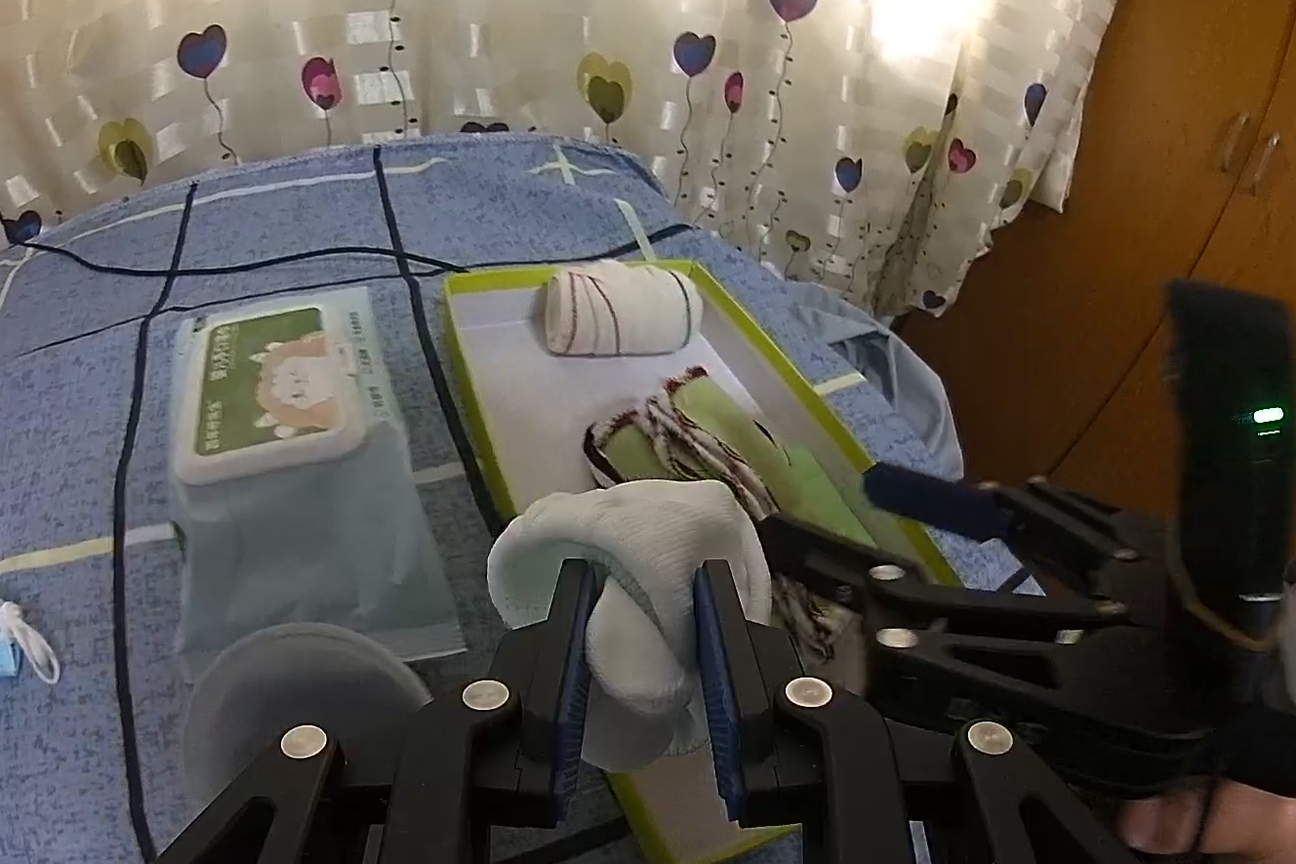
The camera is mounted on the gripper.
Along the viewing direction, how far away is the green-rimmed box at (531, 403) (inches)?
Roughly 11.2 inches from the viewpoint.
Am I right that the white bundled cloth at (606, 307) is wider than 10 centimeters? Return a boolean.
False
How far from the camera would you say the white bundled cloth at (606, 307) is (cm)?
That's 28.7 centimeters.
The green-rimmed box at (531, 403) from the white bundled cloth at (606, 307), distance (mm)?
They're about 59 millimeters apart.
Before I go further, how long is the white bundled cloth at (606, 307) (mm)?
About 80 millimeters.
